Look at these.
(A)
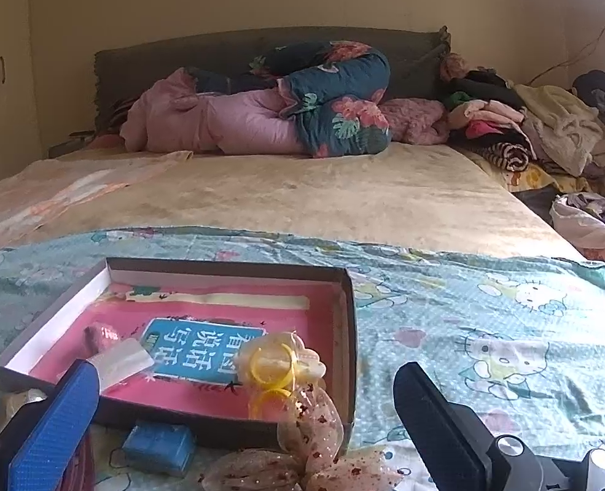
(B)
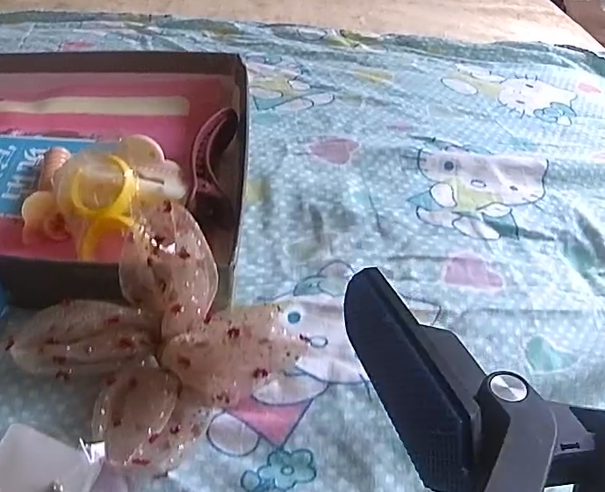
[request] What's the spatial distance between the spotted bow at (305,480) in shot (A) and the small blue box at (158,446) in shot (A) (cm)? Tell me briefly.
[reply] approx 10 centimetres
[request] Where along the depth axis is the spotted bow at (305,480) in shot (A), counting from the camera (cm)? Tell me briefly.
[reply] 19 centimetres.
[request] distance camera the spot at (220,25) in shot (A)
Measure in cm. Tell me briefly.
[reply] It's about 205 centimetres away.
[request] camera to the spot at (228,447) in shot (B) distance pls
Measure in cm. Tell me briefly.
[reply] About 21 centimetres from the camera.
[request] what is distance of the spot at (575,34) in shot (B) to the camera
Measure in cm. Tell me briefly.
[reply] 61 centimetres or so.
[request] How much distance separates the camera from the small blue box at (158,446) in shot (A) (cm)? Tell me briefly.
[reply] It's about 20 centimetres away.
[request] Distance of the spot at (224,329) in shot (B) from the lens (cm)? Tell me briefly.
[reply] Somewhere near 19 centimetres.
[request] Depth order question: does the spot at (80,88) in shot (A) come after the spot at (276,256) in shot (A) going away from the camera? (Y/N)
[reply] Y
